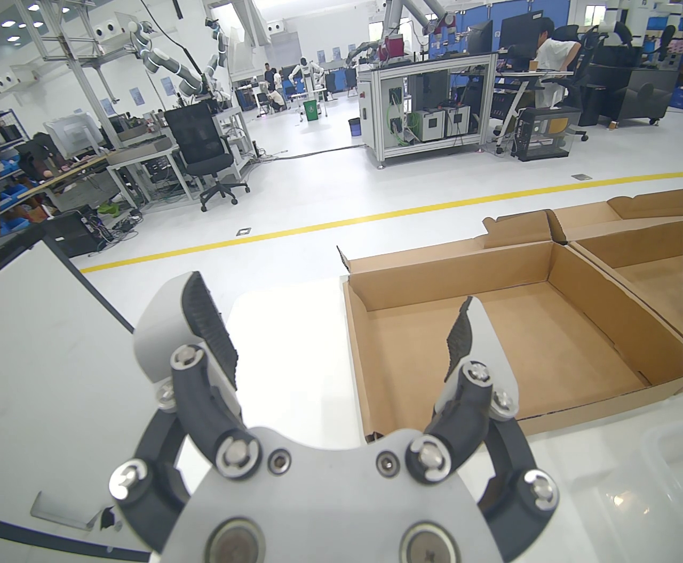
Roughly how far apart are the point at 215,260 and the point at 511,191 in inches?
99.07

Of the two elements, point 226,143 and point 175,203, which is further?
point 175,203

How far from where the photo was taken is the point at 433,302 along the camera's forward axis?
39.6 cm

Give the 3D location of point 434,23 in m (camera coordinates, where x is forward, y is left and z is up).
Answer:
(2.492, -1.072, 2.765)

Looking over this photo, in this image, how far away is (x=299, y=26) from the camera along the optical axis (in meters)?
4.919

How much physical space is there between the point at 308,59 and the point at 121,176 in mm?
4535

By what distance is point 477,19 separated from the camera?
2.508 metres

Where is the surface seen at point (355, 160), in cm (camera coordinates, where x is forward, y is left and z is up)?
(319.1, -29.0, 157.1)

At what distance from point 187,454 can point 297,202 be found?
99.59 inches

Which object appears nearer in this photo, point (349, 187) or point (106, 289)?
point (106, 289)

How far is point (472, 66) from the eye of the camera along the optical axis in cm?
241.3

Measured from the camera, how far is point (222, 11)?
343.5 cm

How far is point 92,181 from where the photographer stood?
2.993 meters

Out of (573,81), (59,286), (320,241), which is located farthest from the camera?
(573,81)

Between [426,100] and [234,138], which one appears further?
[234,138]

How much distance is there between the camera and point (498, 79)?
255.3 centimetres

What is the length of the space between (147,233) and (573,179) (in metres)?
4.192

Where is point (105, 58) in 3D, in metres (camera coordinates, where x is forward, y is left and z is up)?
(2.942, 2.952, 2.945)

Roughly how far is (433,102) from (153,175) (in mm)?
3888

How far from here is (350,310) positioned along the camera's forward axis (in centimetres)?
31.9

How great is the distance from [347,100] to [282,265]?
5.534m

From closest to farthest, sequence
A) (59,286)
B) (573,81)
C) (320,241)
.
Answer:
(59,286) → (320,241) → (573,81)

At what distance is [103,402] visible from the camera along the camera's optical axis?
17.03 inches
